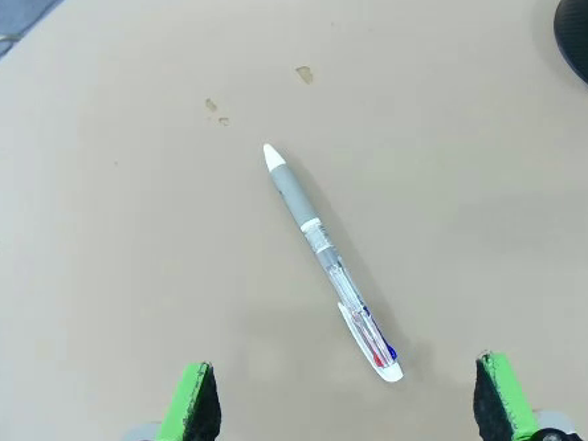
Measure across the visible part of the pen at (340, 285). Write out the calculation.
Physical span ≈ 13.9 cm
Opposite edges: (263, 148), (394, 380)
Span in the image = √((394 - 263)² + (380 - 148)²) = 266 px
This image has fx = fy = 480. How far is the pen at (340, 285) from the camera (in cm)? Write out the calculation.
Distance = focal length · physical span / span in the image = 480 · 13.9 / 266 = 25.1 cm
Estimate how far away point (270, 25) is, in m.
0.27
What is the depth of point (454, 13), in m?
0.26
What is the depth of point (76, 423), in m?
0.26
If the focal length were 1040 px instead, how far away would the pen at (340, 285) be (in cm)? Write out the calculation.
Distance = focal length · physical span / span in the image = 1040 · 13.9 / 266 = 54.3 cm
